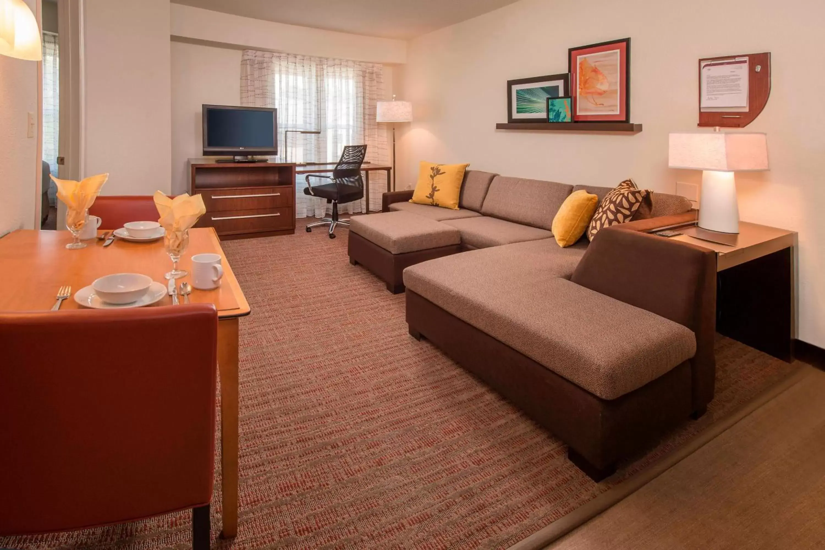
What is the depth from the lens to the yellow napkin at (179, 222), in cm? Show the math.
Edges: (179, 195), (179, 254)
Actual size across the view ≈ 18.3 cm
Size in pixels = 254 − 195 = 59 px
Focal length ≈ 490 px
Depth = focal length × actual size / size in pixels = 490 × 18.3 / 59 = 152.0 cm
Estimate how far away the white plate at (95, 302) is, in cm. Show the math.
Edges: (74, 298), (166, 293)
Actual size across the view ≈ 23.8 cm
Size in pixels = √((166 − 74)² + (298 − 293)²) = 92 px
Depth = focal length × actual size / size in pixels = 490 × 23.8 / 92 = 126.8 cm
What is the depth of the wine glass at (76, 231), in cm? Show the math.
Edges: (76, 209), (75, 249)
Actual size across the view ≈ 14.7 cm
Size in pixels = √((76 − 75)² + (249 − 209)²) = 40 px
Depth = focal length × actual size / size in pixels = 490 × 14.7 / 40 = 180.1 cm
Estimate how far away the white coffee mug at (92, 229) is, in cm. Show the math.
Edges: (93, 215), (85, 240)
Actual size across the view ≈ 10.2 cm
Size in pixels = √((93 − 85)² + (240 − 215)²) = 26 px
Depth = focal length × actual size / size in pixels = 490 × 10.2 / 26 = 192.2 cm
